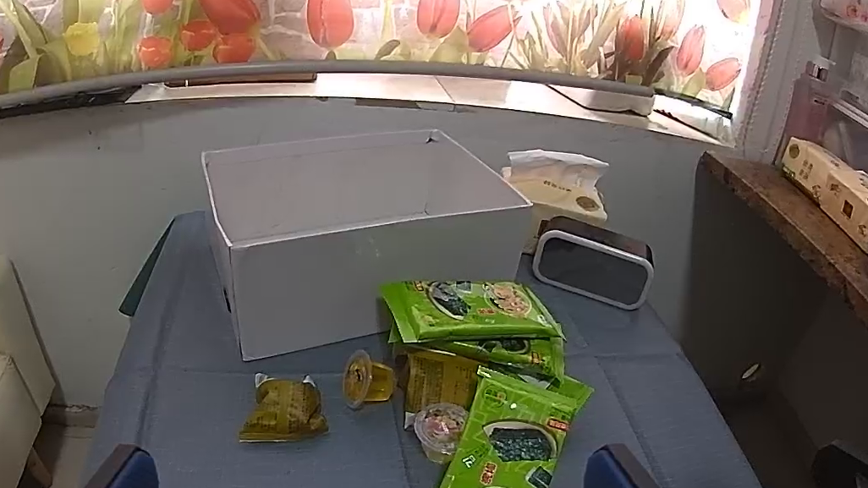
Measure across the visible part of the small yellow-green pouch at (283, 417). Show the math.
Real span: about 4.7 cm
Edge pixels: (283, 379), (283, 441)
Span in the image = 441 - 379 = 62 px
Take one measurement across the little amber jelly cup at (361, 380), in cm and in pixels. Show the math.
Real span: about 4.4 cm
Edge pixels: (344, 370), (390, 398)
Span in the image = sqrt((390 - 344)^2 + (398 - 370)^2) = 54 px
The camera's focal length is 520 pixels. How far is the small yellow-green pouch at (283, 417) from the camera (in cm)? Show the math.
Depth = focal length * real span / span in the image = 520 * 4.7 / 62 = 39.4 cm
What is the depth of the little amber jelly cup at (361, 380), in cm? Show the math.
Depth = focal length * real span / span in the image = 520 * 4.4 / 54 = 42.4 cm
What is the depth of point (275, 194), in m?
0.585
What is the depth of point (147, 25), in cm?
55.3
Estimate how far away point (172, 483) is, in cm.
33.5
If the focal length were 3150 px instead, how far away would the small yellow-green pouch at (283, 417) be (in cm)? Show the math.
Depth = focal length * real span / span in the image = 3150 * 4.7 / 62 = 238.8 cm
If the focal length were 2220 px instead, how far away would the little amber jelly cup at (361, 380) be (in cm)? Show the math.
Depth = focal length * real span / span in the image = 2220 * 4.4 / 54 = 180.9 cm
